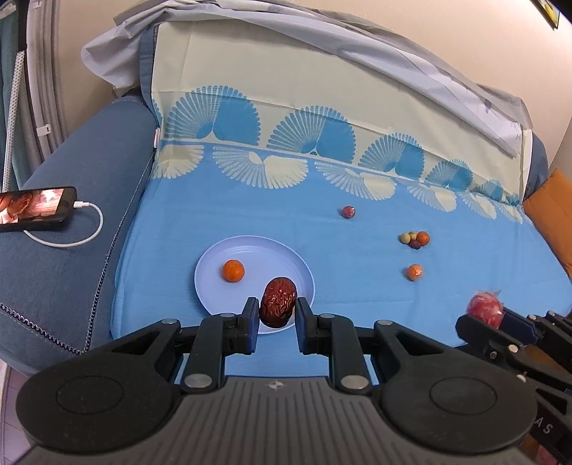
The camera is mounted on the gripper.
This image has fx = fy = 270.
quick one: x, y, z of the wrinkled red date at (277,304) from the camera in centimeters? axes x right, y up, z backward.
[-0.1, -3.7, -14.7]
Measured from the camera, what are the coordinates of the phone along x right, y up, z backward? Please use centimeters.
[-29.9, 3.9, -25.1]
